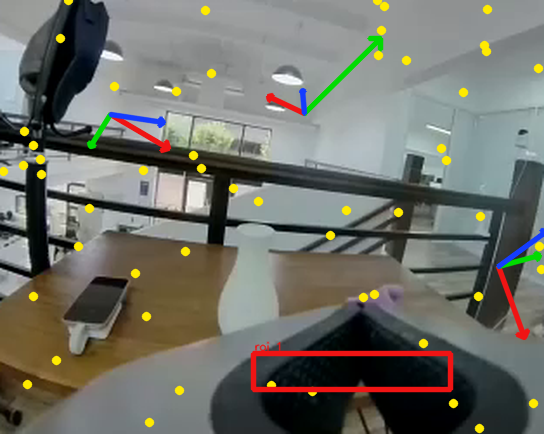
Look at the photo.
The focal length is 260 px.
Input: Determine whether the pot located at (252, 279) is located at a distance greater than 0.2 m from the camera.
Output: yes
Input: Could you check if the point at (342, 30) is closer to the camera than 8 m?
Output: yes
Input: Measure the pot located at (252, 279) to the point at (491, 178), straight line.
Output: 4.14 m
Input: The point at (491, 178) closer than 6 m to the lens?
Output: yes
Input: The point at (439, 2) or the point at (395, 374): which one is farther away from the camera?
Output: the point at (439, 2)
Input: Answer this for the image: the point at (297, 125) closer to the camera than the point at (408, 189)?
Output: no
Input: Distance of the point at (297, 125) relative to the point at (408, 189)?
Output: 4.84 m
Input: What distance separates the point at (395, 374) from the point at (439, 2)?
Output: 3.15 m
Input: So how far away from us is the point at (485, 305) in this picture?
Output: 1.23 m
